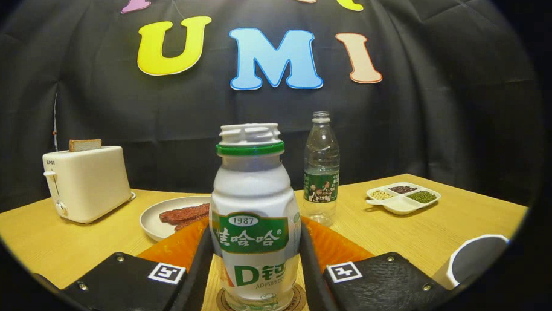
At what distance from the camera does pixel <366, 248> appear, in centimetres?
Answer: about 23.8 centimetres
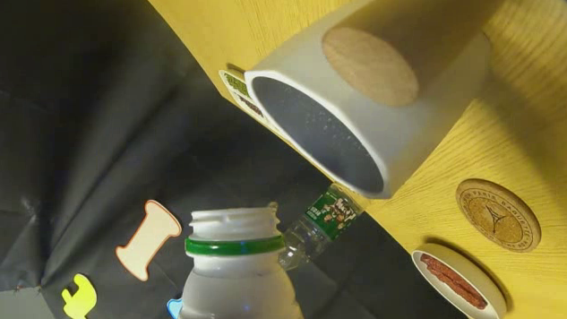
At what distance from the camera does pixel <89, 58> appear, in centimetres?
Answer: about 62.1 centimetres
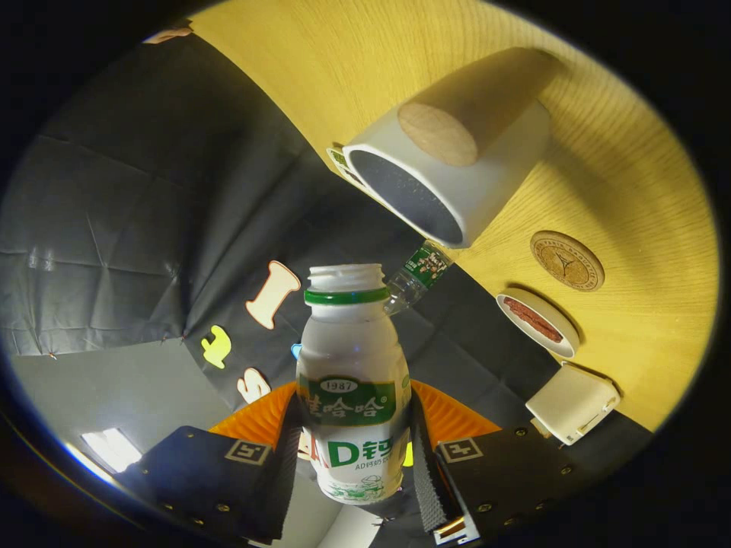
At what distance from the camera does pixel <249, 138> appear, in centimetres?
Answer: about 64.1 centimetres
